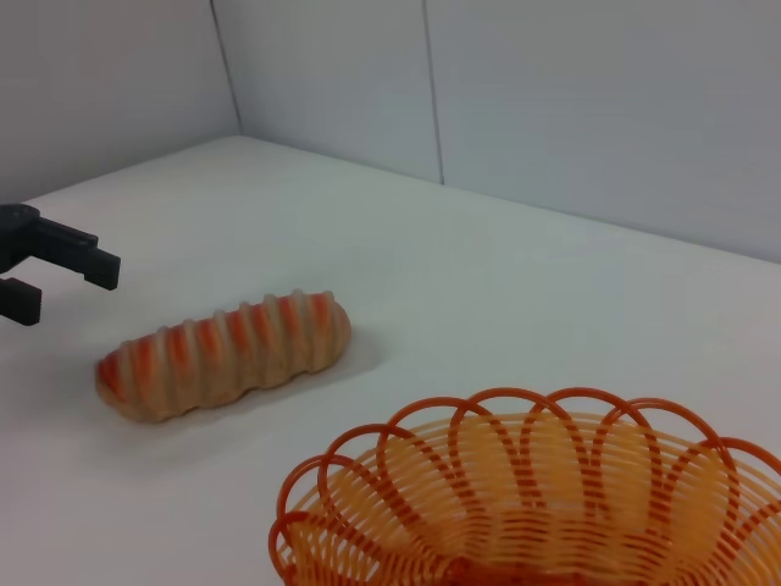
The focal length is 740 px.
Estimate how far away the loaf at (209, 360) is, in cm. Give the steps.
Real size ≈ 15.0 cm
Edge pixels: (98, 395), (348, 318)
Size in the image = √((348 - 98)² + (395 - 318)²) = 262 px
Depth = focal length × real size / size in the image = 740 × 15.0 / 262 = 42.4 cm
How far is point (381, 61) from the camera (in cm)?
71.0
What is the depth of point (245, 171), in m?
0.850
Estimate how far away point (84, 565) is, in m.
0.336
